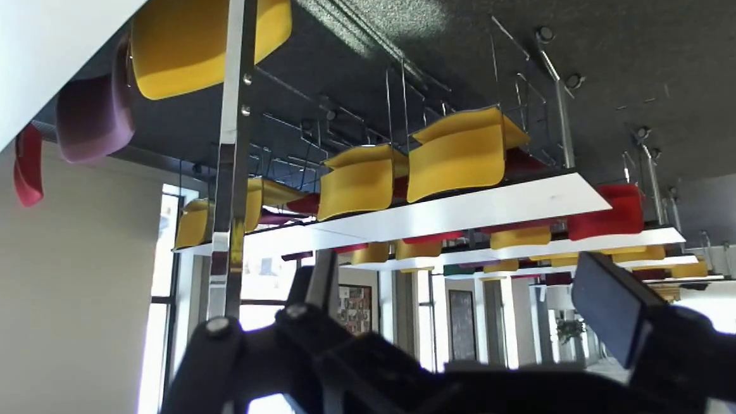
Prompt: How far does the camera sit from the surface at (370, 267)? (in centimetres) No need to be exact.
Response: 483 cm

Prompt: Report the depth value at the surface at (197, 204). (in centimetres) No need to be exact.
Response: 319 cm

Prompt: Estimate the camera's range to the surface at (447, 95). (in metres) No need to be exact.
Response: 2.49 m

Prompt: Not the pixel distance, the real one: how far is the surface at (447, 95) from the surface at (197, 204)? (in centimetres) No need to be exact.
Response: 195 cm

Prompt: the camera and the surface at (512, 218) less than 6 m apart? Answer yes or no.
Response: yes

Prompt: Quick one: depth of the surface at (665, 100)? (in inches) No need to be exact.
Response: 103 in

